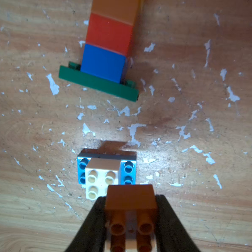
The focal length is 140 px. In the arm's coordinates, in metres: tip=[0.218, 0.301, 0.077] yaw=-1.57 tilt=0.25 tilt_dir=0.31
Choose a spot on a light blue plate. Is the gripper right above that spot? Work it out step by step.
Light blue plate: at (81, 172)
Going straight down, the gripper lands at: (131, 203)
Gap right in the image ≈ -0.059 m
Gap up in the image ≈ -0.014 m, after correcting for the viewing angle (in raw pixels, the point is above the landing spot)
Image right, in the arm's axes = (cos(yaw), sin(yaw)) = (cos(-1.57), sin(-1.57)) = (0.001, -1.000)
Image up, in the arm's axes = (-sin(yaw), cos(yaw)) = (1.000, 0.001)
Move = gap right × image right + gap up × image up = -0.059 × (0.001, -1.000) + (-0.014) × (1.000, 0.001) = (-0.014, 0.059) m
Goal = tip + move = (0.218, 0.301) + (-0.014, 0.059) = (0.204, 0.360) m
Distance to move = √((-0.014)² + 0.059²) = 0.061 m
Lined up (within 0.02 m)? 0.061 ≥ 0.02, so no
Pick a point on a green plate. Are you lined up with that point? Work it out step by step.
Green plate: at (97, 84)
Going straight down, the gripper lands at: (131, 203)
Gap right in the image ≈ -0.030 m
Gap up in the image ≈ 0.073 m
Image right, in the arm's axes = (cos(yaw), sin(yaw)) = (cos(-1.57), sin(-1.57)) = (0.001, -1.000)
Image up, in the arm's axes = (-sin(yaw), cos(yaw)) = (1.000, 0.001)
Move = gap right × image right + gap up × image up = -0.030 × (0.001, -1.000) + 0.073 × (1.000, 0.001) = (0.073, 0.030) m
Goal = tip + move = (0.218, 0.301) + (0.073, 0.030) = (0.291, 0.331) m
Distance to move = √(0.073² + 0.030²) = 0.079 m
Lined up (within 0.02 m)? 0.079 ≥ 0.02, so no
